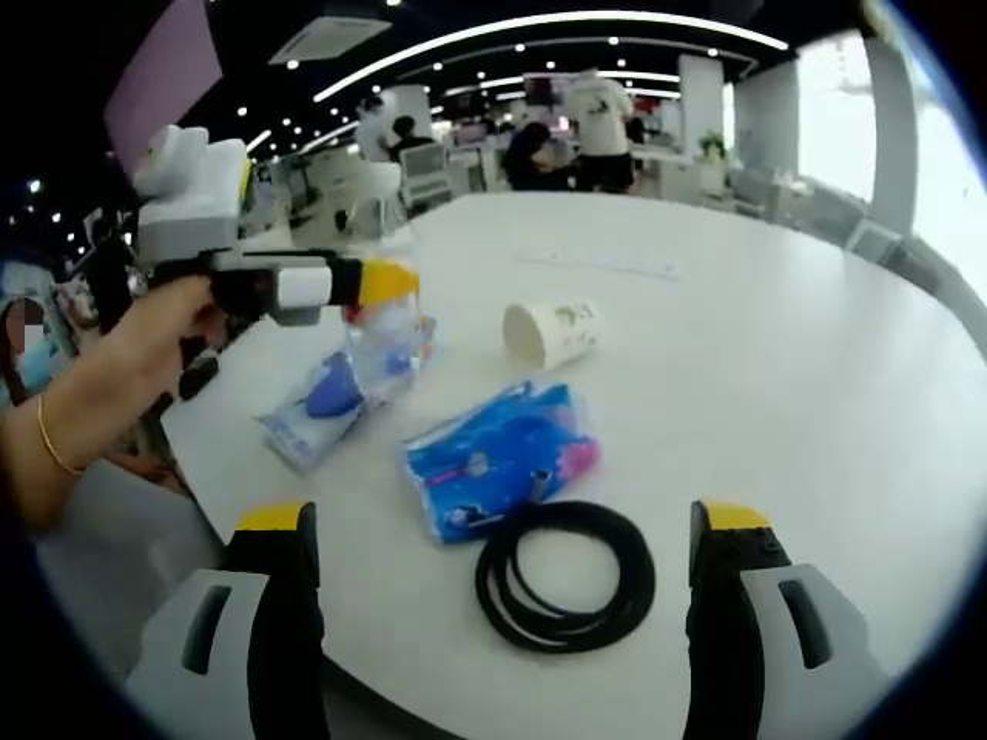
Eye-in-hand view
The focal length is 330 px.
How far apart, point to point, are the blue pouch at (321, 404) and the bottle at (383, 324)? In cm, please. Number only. 15.6
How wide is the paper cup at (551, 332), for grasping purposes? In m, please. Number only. 0.054
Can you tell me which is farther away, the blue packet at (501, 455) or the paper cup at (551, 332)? paper cup
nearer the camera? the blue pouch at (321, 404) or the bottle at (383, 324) bottle
